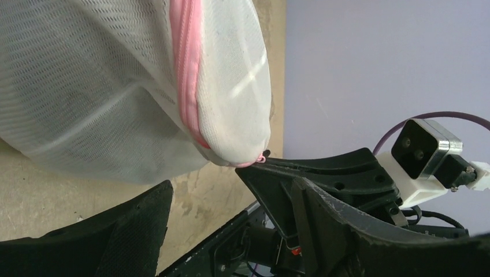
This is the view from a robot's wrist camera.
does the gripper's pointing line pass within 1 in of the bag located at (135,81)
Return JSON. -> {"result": false}
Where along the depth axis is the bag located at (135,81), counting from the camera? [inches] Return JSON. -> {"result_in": 4}
